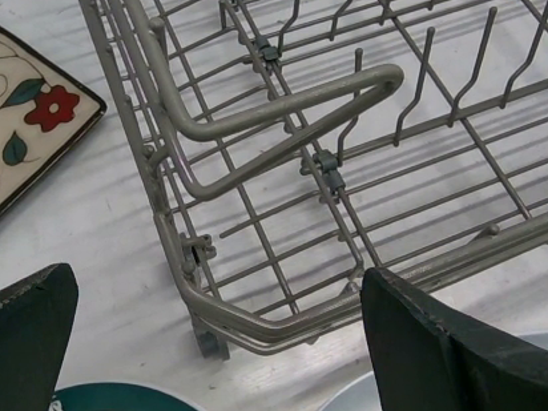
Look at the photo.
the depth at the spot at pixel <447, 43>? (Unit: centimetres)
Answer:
45.3 cm
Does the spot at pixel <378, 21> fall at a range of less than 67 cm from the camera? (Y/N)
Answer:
Y
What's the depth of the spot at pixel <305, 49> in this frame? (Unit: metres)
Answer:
0.436 m
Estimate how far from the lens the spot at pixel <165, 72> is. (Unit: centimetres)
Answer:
13.8 cm
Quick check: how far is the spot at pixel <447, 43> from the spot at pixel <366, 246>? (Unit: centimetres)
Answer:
20.8 cm
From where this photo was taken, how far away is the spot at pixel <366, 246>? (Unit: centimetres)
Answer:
35.7 cm
